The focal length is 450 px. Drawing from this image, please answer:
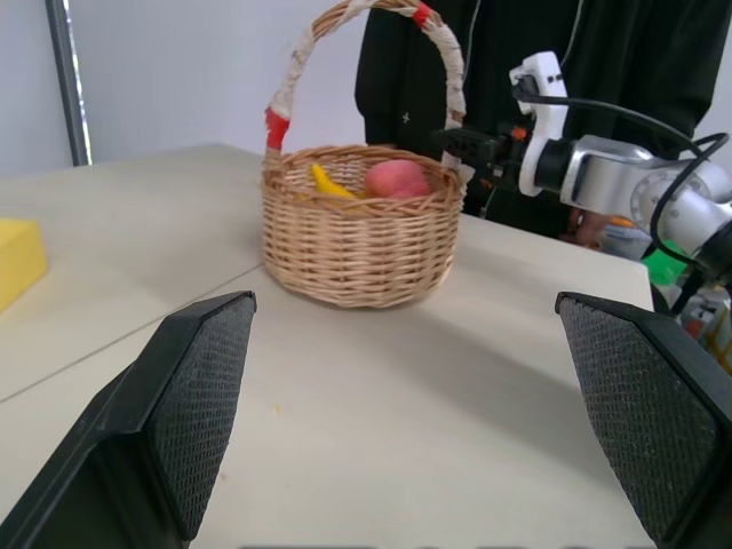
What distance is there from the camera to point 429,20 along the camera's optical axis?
386 millimetres

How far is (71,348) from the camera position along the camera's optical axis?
33.8 cm

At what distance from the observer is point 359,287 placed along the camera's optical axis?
15.59 inches

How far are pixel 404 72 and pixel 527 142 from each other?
1.542 feet

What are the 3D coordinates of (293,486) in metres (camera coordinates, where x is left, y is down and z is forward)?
(0.040, 0.117, 0.250)

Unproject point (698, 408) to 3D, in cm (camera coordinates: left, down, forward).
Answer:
(-4.5, 1.8, 6.1)

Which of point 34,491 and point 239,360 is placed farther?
point 239,360

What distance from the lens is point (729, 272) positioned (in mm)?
311

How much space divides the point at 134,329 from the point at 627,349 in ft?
1.23

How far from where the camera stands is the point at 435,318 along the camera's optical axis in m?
0.43

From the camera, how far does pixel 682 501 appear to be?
63 millimetres

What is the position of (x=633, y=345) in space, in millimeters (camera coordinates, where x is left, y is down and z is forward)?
(-45, 12, 75)

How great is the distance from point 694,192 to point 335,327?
29.5cm

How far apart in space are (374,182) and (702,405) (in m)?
0.45

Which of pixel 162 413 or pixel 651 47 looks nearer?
pixel 162 413

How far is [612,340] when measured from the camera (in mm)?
82

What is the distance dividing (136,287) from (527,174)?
376 millimetres

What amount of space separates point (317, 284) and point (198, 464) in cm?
32.8

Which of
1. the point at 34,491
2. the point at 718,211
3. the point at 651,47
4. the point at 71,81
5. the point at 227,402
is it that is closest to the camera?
the point at 34,491

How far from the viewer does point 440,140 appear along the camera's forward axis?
0.44 m

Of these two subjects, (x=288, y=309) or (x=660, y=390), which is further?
(x=288, y=309)

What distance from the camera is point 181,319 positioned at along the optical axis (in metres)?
0.08

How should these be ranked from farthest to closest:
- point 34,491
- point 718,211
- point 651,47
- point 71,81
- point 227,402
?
point 71,81 > point 651,47 > point 718,211 > point 227,402 > point 34,491
